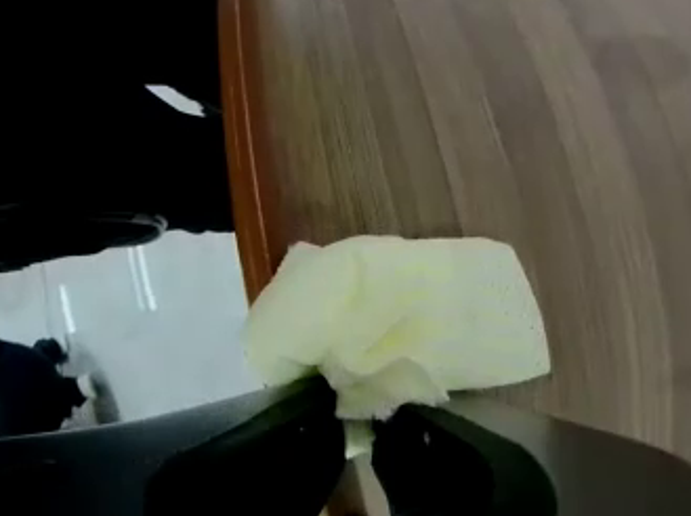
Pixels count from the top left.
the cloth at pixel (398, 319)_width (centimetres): 4.4
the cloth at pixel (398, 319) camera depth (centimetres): 8.0
